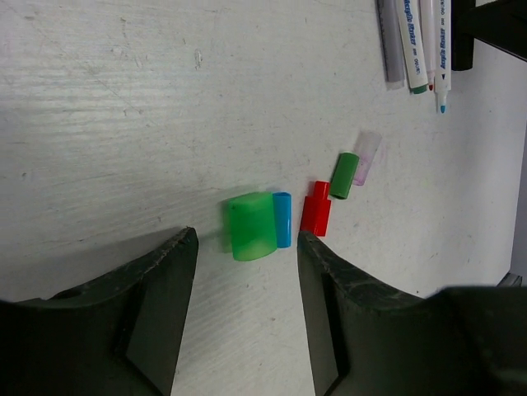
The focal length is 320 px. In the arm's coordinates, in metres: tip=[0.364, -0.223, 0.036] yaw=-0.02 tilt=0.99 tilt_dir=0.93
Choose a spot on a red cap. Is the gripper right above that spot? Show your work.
Red cap: pixel (317, 205)
Spot straight below the gripper: (230, 232)
Offset right in the picture ≈ 0.064 m
Offset up in the picture ≈ 0.007 m
Picture right, in the arm's axes = (cos(yaw), sin(yaw)) = (cos(-0.02), sin(-0.02)) = (1.000, -0.020)
Picture up, in the arm's axes = (-sin(yaw), cos(yaw)) = (0.020, 1.000)
Move = offset right × picture right + offset up × picture up = 0.064 × (1.000, -0.020) + 0.007 × (0.020, 1.000) = (0.064, 0.006) m
New position = tip + move = (0.364, -0.223) + (0.064, 0.006) = (0.428, -0.217) m
Distance to move = √(0.064² + 0.006²) = 0.064 m
Lined up (within 0.02 m)? 0.064 ≥ 0.02, so no
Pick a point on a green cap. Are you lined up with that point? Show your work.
Green cap: pixel (251, 210)
Spot straight below the gripper: (230, 232)
Offset right in the picture ≈ 0.009 m
Offset up in the picture ≈ 0.011 m
Picture right, in the arm's axes = (cos(yaw), sin(yaw)) = (cos(-0.02), sin(-0.02)) = (1.000, -0.020)
Picture up, in the arm's axes = (-sin(yaw), cos(yaw)) = (0.020, 1.000)
Move = offset right × picture right + offset up × picture up = 0.009 × (1.000, -0.020) + 0.011 × (0.020, 1.000) = (0.009, 0.011) m
New position = tip + move = (0.364, -0.223) + (0.009, 0.011) = (0.373, -0.212) m
Distance to move = √(0.009² + 0.011²) = 0.014 m
Lined up (within 0.02 m)? 0.014 < 0.02, so yes
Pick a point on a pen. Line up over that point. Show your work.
Pen: pixel (394, 53)
Spot straight below the gripper: (230, 232)
Offset right in the picture ≈ 0.144 m
Offset up in the picture ≈ 0.112 m
Picture right, in the arm's axes = (cos(yaw), sin(yaw)) = (cos(-0.02), sin(-0.02)) = (1.000, -0.020)
Picture up, in the arm's axes = (-sin(yaw), cos(yaw)) = (0.020, 1.000)
Move = offset right × picture right + offset up × picture up = 0.144 × (1.000, -0.020) + 0.112 × (0.020, 1.000) = (0.146, 0.109) m
New position = tip + move = (0.364, -0.223) + (0.146, 0.109) = (0.510, -0.114) m
Distance to move = √(0.146² + 0.109²) = 0.182 m
Lined up to begin with (within 0.02 m)? 0.182 ≥ 0.02, so no
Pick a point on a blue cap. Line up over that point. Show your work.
Blue cap: pixel (281, 198)
Spot straight below the gripper: (230, 232)
Offset right in the picture ≈ 0.033 m
Offset up in the picture ≈ 0.015 m
Picture right, in the arm's axes = (cos(yaw), sin(yaw)) = (cos(-0.02), sin(-0.02)) = (1.000, -0.020)
Picture up, in the arm's axes = (-sin(yaw), cos(yaw)) = (0.020, 1.000)
Move = offset right × picture right + offset up × picture up = 0.033 × (1.000, -0.020) + 0.015 × (0.020, 1.000) = (0.033, 0.014) m
New position = tip + move = (0.364, -0.223) + (0.033, 0.014) = (0.397, -0.209) m
Distance to move = √(0.033² + 0.014²) = 0.036 m
Lined up to begin with (within 0.02 m)? 0.036 ≥ 0.02, so no
